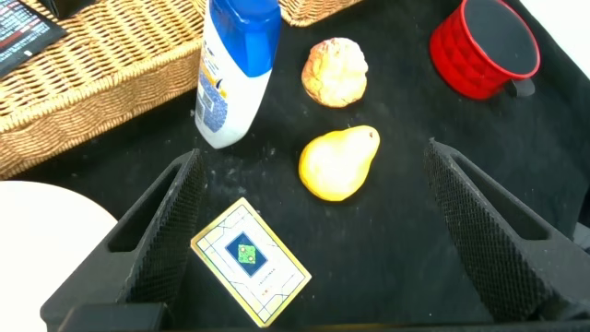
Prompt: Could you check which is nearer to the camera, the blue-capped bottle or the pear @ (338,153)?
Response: The blue-capped bottle

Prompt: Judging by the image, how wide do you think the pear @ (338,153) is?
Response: 65 millimetres

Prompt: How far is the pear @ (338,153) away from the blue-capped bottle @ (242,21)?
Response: 154 millimetres

